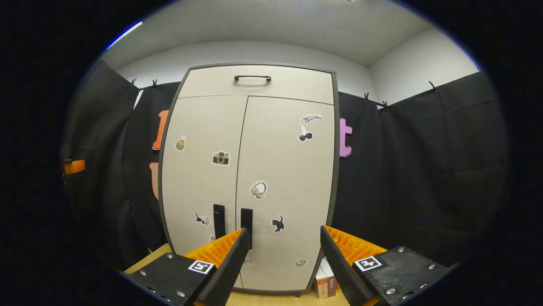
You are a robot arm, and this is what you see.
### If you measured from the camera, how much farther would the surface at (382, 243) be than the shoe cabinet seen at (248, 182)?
9.2 inches

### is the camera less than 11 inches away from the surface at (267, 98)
no

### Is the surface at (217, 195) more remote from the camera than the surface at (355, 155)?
no

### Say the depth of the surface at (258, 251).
13.8 inches

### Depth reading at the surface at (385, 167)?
31.3 inches

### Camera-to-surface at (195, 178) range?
14.6 inches

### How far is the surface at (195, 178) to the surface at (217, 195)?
3.2 inches

